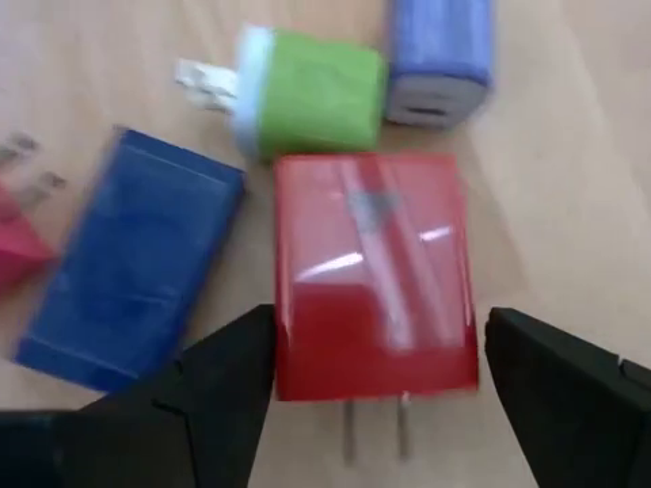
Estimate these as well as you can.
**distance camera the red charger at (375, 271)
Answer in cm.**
9.3 cm

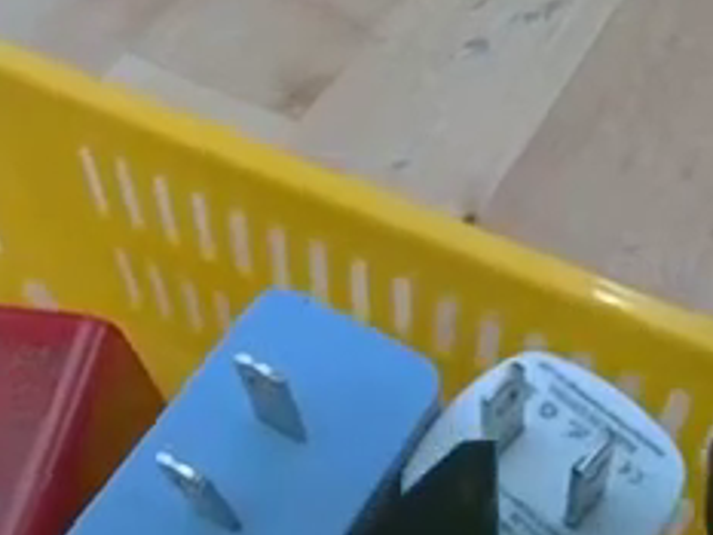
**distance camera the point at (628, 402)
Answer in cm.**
12.1 cm

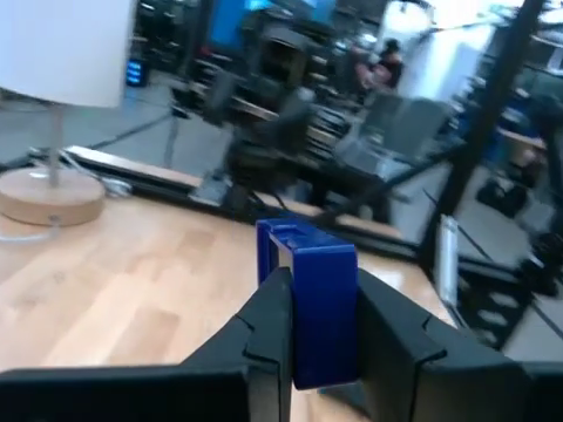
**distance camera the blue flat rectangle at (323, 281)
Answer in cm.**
9.0 cm

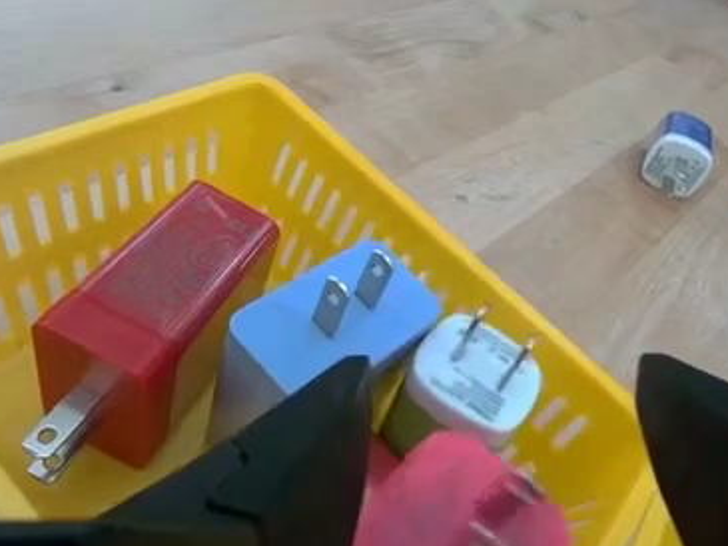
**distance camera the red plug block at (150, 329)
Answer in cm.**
14.2 cm

